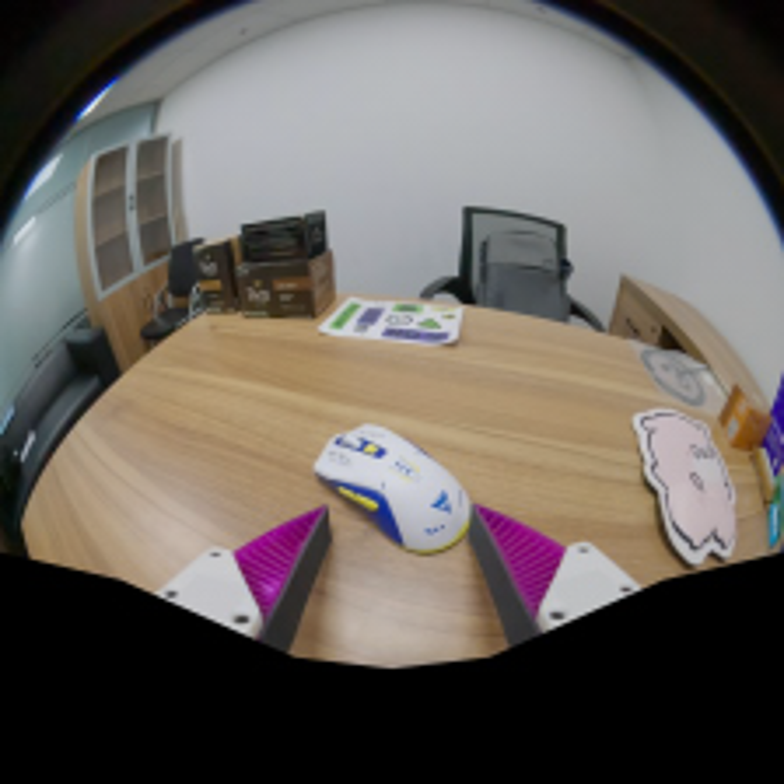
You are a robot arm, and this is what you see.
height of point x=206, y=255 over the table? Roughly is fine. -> about 126 mm
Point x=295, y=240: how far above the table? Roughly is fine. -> about 132 mm
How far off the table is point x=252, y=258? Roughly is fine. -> about 108 mm
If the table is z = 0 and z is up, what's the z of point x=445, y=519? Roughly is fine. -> about 17 mm
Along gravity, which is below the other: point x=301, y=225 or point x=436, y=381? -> point x=436, y=381
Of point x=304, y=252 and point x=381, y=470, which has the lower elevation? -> point x=381, y=470
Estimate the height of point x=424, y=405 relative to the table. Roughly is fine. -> about 0 mm
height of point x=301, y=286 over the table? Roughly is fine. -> about 59 mm
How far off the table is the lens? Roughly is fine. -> about 196 mm
